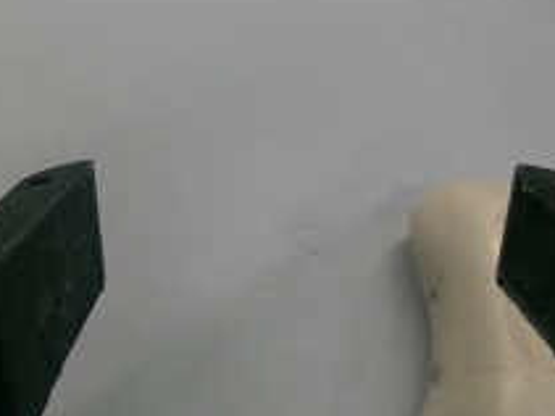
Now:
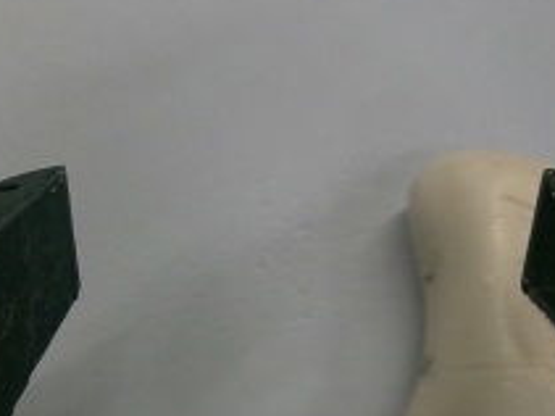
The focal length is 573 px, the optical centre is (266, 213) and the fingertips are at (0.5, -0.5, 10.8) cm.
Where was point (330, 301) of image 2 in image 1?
[341, 321]
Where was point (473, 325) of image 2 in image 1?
[478, 332]
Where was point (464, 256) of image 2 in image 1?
[464, 271]
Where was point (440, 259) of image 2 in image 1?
[442, 276]
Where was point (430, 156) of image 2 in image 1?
[426, 189]
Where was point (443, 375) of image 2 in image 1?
[452, 379]
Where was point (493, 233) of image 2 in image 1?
[490, 249]
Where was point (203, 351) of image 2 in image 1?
[225, 368]
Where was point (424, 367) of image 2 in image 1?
[434, 375]
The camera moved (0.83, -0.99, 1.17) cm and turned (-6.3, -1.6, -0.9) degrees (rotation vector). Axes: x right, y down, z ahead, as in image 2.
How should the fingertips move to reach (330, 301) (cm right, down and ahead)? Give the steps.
Same point in image 1: (341, 321)
Lens distortion: small
Corrected for the turn = (341, 321) rotated by (6.3, 1.6, 0.9) degrees = (355, 258)
Shift in y = 258 - 301 = -43 px
Pixels from centre = 258 - 213 = 45 px
Depth = (focal length × move down - pixels from centre × move ahead) / shift = (573 × (-0.99) - 45 × 1.17) / (-43) = (-567.27 - 52.65) / (-43) = -619.92 / (-43) = 14.4 cm
Right of the camera = (x - centre x) × depth / focal length = (330 - 266) × 14.4 / 573 = 1.6 cm
Down from the camera = (y - centre y) × depth / focal length = (301 - 213) × 14.4 / 573 = 2.2 cm
From the fingertips = (right, down, depth) - fingertips = (1.6, 2.2, 14.4) - (0.5, -0.5, 10.8) = (1.1, 2.7, 3.6) cm
Between the fingers? no
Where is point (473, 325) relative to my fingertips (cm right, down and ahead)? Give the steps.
Same point in image 1: (478, 332)
Lens distortion: small
Corrected for the turn = (478, 332) rotated by (6.3, 1.6, 0.9) degrees = (491, 272)
Shift in y = 272 - 325 = -53 px
Pixels from centre = 272 - 213 = 59 px
Depth = (focal length × move down - pixels from centre × move ahead) / shift = (573 × (-0.99) - 59 × 1.17) / (-53) = (-567.27 - 69.03) / (-53) = -636.3 / (-53) = 12.0 cm
Right of the camera = (x - centre x) × depth / focal length = (473 - 266) × 12.0 / 573 = 4.3 cm
Down from the camera = (y - centre y) × depth / focal length = (325 - 213) × 12.0 / 573 = 2.3 cm
From the fingertips = (right, down, depth) - fingertips = (4.3, 2.3, 12.0) - (0.5, -0.5, 10.8) = (3.8, 2.8, 1.2) cm
Between the fingers? no
